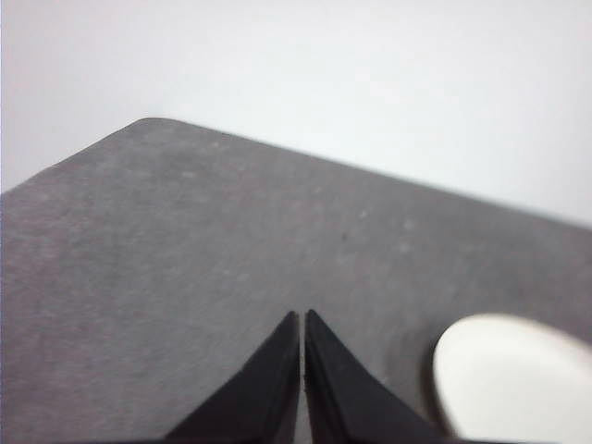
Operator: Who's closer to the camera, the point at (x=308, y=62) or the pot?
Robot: I don't see a pot.
Operator: How far into the scene is the white plate, counting from the camera?
Robot: 34.3 cm
Operator: please estimate depth for the point at (x=434, y=201)
Robot: 67.9 cm
